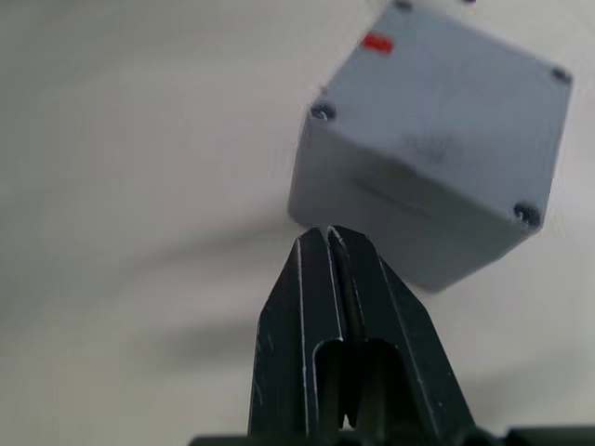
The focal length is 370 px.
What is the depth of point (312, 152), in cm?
10.5
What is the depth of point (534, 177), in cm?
9.8
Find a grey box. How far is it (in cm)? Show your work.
Pixel: (432, 134)
Edge pixels: (316, 101), (547, 202)
Size in pixels = √((547 − 316)² + (202 − 101)²) = 252 px
True size ≈ 6.7 cm
Depth = focal length × true size / size in pixels = 370 × 6.7 / 252 = 9.8 cm
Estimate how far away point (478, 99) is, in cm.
11.0
